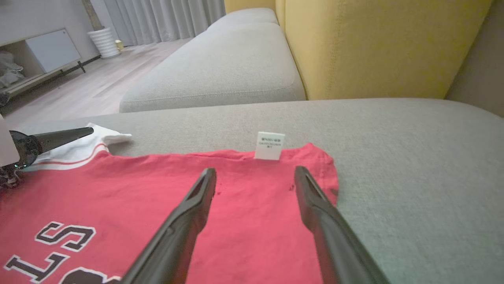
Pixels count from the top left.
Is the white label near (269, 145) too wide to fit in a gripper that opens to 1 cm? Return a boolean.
true
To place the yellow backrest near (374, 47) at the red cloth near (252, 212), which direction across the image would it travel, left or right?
left
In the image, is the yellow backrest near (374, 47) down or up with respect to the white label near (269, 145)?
up
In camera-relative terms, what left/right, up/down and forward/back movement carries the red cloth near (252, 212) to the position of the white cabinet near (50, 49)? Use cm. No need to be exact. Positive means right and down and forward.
-208, -117, 170
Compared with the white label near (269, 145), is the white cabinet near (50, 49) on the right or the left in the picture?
left
